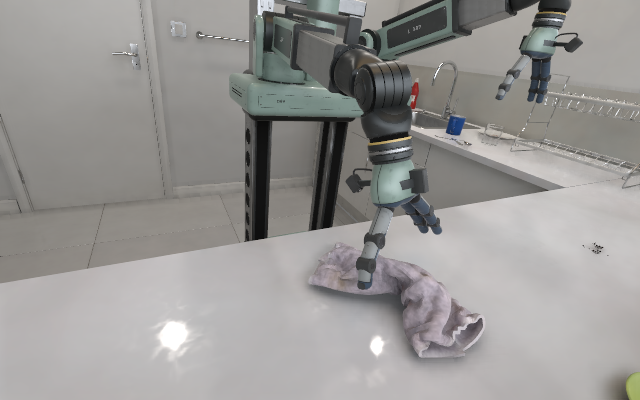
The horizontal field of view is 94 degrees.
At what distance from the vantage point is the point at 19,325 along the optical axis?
332 mm

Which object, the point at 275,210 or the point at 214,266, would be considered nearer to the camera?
the point at 214,266

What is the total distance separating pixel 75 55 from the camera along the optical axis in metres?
1.745

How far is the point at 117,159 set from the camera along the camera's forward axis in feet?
6.811

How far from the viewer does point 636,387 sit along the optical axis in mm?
333

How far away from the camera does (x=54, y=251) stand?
1.669 m

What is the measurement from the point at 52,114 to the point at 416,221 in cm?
229.6

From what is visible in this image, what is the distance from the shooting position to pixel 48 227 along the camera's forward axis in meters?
1.855

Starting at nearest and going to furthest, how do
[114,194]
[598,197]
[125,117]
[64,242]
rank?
1. [598,197]
2. [64,242]
3. [125,117]
4. [114,194]

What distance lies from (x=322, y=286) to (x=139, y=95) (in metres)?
2.106

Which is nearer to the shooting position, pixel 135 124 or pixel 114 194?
pixel 135 124

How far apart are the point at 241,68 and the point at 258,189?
1.327 metres

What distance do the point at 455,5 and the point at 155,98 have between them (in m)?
1.917

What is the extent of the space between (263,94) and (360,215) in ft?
5.251

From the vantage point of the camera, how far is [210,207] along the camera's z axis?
2303 mm

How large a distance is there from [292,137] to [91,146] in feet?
4.693

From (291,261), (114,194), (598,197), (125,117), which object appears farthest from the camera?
(114,194)

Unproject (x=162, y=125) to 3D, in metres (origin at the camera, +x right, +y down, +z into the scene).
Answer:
(-1.107, -0.524, 2.092)

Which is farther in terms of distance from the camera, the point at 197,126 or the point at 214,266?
the point at 197,126

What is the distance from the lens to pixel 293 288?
0.432 metres

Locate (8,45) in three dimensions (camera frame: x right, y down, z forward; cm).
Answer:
(-168.4, -83.5, 160.9)

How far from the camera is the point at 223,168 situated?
244.0 centimetres

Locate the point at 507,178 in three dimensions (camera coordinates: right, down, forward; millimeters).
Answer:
(762, -87, 1210)
